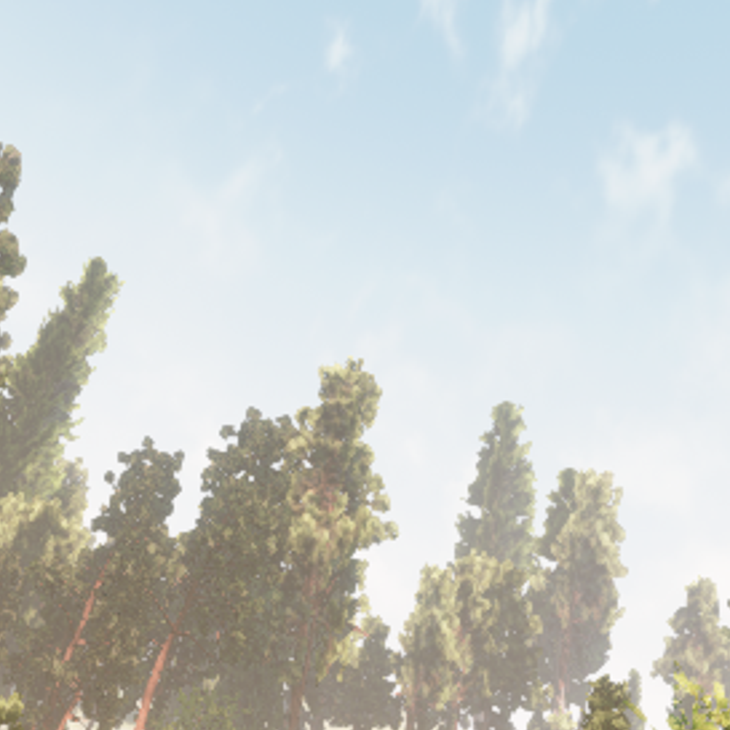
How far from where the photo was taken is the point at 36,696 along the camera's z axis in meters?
80.9

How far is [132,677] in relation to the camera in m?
77.0

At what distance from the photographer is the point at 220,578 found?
8059 cm

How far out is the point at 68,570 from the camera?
79.5 metres
